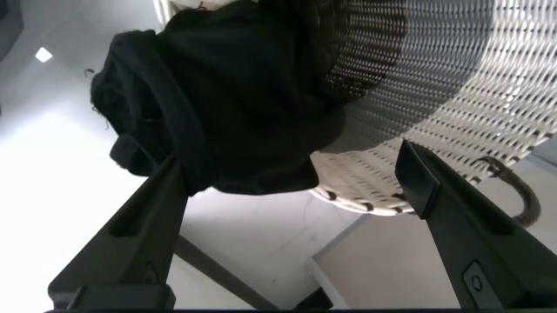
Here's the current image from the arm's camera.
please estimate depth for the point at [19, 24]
0.453 m.
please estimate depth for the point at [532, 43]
0.404 m.
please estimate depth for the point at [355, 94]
0.590 m.
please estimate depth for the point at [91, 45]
0.512 m.
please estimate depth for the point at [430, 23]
0.506 m.
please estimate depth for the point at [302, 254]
1.033 m.
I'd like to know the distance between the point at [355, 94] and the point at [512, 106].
0.263 m.
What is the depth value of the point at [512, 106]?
0.404 m.
